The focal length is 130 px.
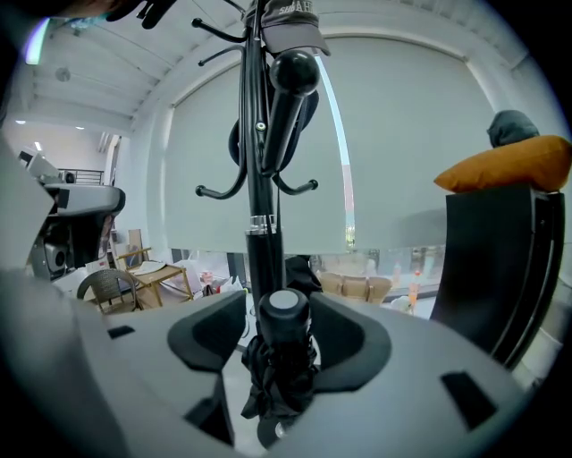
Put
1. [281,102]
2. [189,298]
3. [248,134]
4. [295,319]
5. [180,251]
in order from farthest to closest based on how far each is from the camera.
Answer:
[180,251] → [189,298] → [248,134] → [295,319] → [281,102]

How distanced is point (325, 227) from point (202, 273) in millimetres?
1133

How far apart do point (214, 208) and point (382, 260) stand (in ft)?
4.568

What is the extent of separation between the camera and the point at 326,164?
708 mm

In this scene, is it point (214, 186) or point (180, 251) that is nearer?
point (214, 186)

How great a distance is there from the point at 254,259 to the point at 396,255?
1.165 m

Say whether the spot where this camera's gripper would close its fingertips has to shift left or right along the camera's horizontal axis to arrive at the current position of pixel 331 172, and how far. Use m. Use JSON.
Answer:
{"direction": "right", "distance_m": 0.291}

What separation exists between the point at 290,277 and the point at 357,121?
972 millimetres

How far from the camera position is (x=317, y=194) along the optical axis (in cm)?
74.6

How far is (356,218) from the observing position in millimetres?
673

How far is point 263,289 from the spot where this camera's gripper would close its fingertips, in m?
0.061

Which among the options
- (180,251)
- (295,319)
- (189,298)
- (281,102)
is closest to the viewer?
(281,102)

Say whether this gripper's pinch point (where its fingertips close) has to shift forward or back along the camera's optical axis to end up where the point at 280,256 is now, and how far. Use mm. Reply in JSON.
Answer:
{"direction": "forward", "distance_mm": 52}

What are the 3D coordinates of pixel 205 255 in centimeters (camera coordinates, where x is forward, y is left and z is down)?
(121.1, 74.0, 26.9)

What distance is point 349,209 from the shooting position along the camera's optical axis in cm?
68.8

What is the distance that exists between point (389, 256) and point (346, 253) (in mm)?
496

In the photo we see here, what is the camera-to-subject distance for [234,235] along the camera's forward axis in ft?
3.077

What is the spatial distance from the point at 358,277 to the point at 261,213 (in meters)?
0.685

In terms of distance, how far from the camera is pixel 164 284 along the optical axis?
1.046m

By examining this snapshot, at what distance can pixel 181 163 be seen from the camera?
1.065 metres

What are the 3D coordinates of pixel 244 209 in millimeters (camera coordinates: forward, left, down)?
(889, 245, -123)

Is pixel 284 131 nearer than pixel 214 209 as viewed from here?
Yes

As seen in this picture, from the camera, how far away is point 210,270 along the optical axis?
1203mm

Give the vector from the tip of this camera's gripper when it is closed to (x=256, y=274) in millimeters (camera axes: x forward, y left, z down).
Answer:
(54, 22, 4)

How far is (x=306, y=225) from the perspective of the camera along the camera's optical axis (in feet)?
2.590

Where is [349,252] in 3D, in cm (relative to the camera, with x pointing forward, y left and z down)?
(73.5, -39.9, 14.5)

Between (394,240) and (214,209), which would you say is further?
(214,209)
